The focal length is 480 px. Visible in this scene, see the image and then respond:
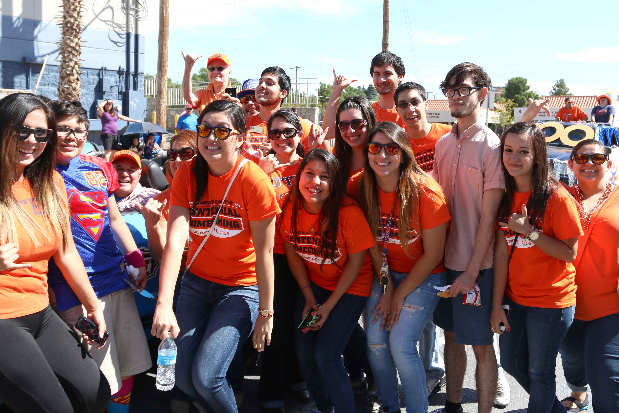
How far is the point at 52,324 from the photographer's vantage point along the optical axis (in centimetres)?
254

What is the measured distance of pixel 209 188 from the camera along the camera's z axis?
2.95m

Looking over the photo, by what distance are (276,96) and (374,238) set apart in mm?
1977

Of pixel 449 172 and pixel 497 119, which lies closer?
pixel 449 172

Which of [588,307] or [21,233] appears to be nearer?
[21,233]

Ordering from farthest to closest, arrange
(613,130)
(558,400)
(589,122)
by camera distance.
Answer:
(589,122) > (613,130) > (558,400)

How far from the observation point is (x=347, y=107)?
11.9ft

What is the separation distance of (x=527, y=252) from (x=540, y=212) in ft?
0.84

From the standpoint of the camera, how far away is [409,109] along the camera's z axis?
363 cm

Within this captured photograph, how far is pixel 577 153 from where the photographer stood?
3227 mm

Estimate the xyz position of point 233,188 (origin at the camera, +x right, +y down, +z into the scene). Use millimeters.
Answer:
(-456, -109, 2873)

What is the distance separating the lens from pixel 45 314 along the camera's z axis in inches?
99.2

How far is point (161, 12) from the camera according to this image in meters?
15.2

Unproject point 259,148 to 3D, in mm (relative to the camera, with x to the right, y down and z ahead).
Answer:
(-414, -479, 3956)

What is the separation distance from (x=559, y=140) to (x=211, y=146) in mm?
8985

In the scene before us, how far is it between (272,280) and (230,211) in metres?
0.49

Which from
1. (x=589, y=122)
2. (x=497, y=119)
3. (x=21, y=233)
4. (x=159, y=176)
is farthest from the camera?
(x=497, y=119)

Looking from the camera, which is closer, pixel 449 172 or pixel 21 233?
pixel 21 233

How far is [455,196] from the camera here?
3.20 metres

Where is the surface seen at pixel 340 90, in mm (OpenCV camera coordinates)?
(281, -1034, 4261)

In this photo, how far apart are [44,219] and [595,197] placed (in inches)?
133

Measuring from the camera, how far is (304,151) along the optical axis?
395cm

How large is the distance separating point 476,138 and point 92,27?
1761 centimetres
